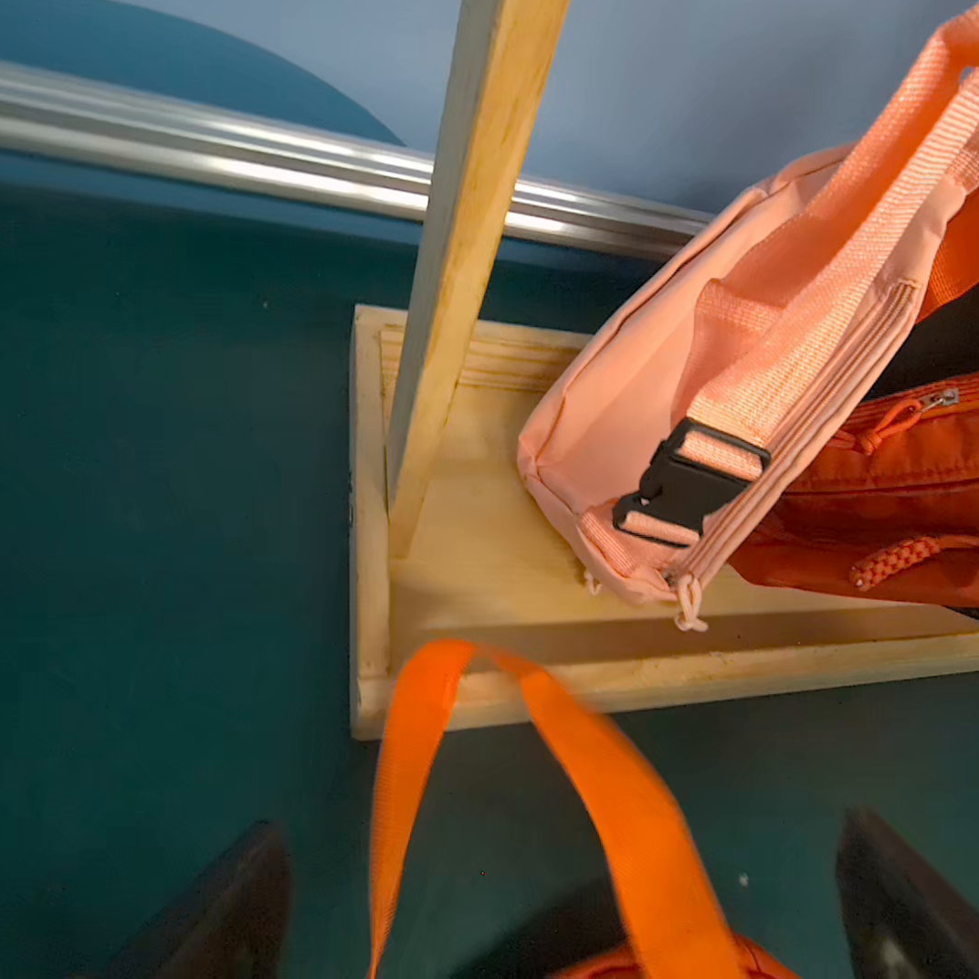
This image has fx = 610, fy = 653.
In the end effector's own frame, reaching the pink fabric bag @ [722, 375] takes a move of 2.4 inches right, 0.5 inches up and 6.3 inches forward.
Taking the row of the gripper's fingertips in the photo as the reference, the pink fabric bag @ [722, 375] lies above it.
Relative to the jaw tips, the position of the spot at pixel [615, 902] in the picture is lower.
